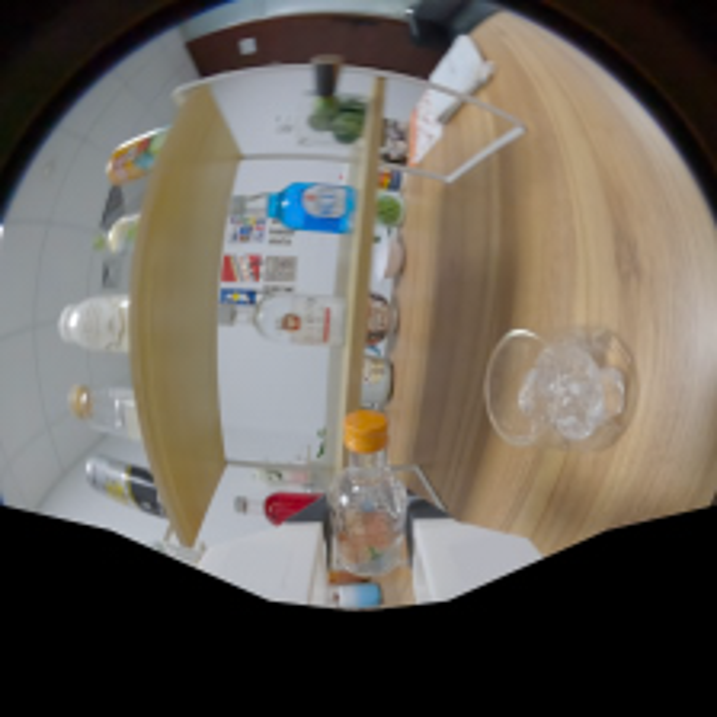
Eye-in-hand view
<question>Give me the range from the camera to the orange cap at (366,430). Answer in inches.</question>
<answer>Approximately 3.6 inches.</answer>
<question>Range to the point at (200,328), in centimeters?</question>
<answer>Roughly 28.9 centimeters.</answer>
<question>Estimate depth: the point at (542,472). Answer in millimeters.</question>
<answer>About 179 millimeters from the camera.</answer>
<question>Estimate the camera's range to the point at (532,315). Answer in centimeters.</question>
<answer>Estimated at 21.0 centimeters.</answer>
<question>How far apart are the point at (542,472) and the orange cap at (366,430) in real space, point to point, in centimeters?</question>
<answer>Just about 18.5 centimeters.</answer>
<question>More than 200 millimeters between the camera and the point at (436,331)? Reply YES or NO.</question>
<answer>YES.</answer>
